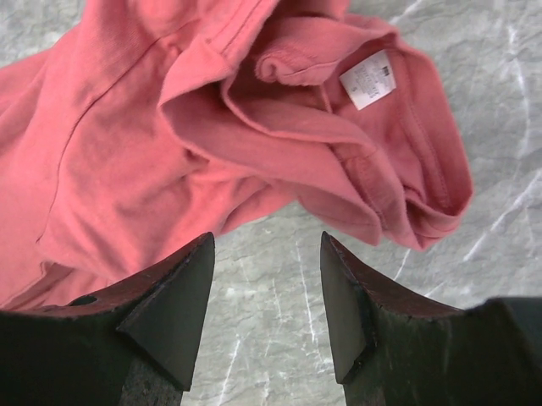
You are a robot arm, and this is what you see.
Is it the white label at (368, 79) or point (174, 22) that's closer to the camera?
=> Should be point (174, 22).
How far away from the viewer does point (69, 277) sit? Answer in cm.
=> Estimated at 23.0 centimetres.
Point (36, 214) and point (502, 138): how much farther off is the second one? Answer in cm.
=> My estimate is 3.2 centimetres.
